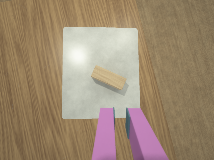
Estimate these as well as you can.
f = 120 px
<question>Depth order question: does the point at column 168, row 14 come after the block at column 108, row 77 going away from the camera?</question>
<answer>yes</answer>
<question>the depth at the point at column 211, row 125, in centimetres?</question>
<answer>119.5 centimetres</answer>
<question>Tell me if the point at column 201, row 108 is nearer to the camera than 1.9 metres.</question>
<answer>yes</answer>
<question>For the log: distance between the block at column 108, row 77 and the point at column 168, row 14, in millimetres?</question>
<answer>1280 millimetres</answer>
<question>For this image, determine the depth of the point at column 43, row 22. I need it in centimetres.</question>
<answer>41.3 centimetres</answer>
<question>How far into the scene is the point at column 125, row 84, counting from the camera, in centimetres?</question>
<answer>41.2 centimetres</answer>
